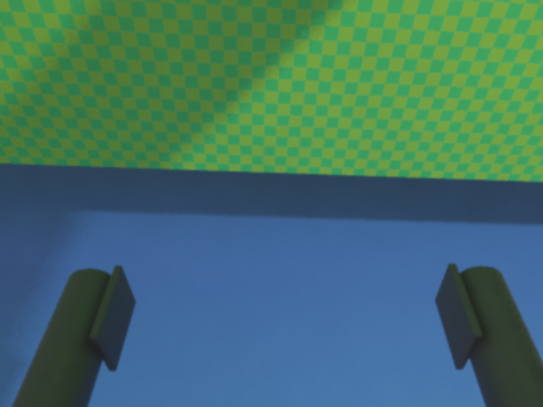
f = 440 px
**Pick the farther one: pixel column 222, row 135 or pixel column 90, row 170.**
Of pixel column 222, row 135 and pixel column 90, row 170, the one farther from the camera is pixel column 90, row 170.

**distance pixel column 391, row 247 and pixel column 289, row 64**
Pixel column 289, row 64 lies at a distance from pixel column 391, row 247 of about 31.1 cm.

**please estimate depth for pixel column 28, row 318**
The distance from the camera to pixel column 28, row 318 comes out to 46.9 cm.

**Could you estimate how far pixel column 391, row 247 is from the camera?**
The camera is separated from pixel column 391, row 247 by 56.0 cm.

**Which is farther from the spot the photo was taken from, pixel column 289, row 64 or pixel column 531, row 235?**
Of pixel column 289, row 64 and pixel column 531, row 235, the one sitting further away is pixel column 531, row 235.

**From this vantage point, how far off is pixel column 232, row 221?**
The depth of pixel column 232, row 221 is 58.6 cm.

